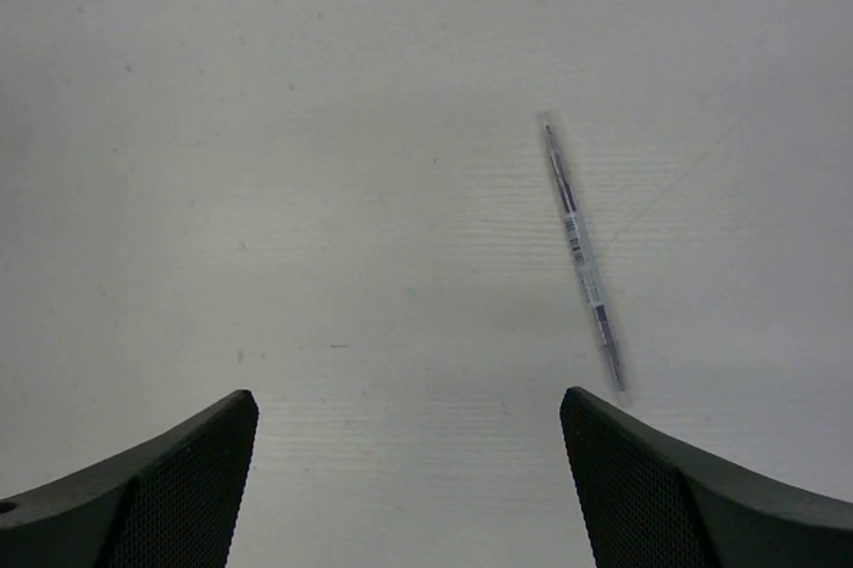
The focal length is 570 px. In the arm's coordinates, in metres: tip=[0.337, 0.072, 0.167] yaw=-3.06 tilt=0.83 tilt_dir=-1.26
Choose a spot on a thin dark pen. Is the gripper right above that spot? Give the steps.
Thin dark pen: at (583, 252)
Spot straight below the gripper: (483, 330)
Gap right in the image ≈ 0.051 m
Gap up in the image ≈ 0.041 m
Image right, in the arm's axes = (cos(yaw), sin(yaw)) = (cos(-3.06), sin(-3.06)) = (-0.997, -0.082)
Image up, in the arm's axes = (-sin(yaw), cos(yaw)) = (0.082, -0.997)
Move = gap right × image right + gap up × image up = 0.051 × (-0.997, -0.082) + 0.041 × (0.082, -0.997) = (-0.047, -0.045) m
Target = tip + move = (0.337, 0.072) + (-0.047, -0.045) = (0.290, 0.027) m
Distance to move = √((-0.047)² + (-0.045)²) = 0.065 m
Lined up (within 0.02 m)? 0.065 ≥ 0.02, so no
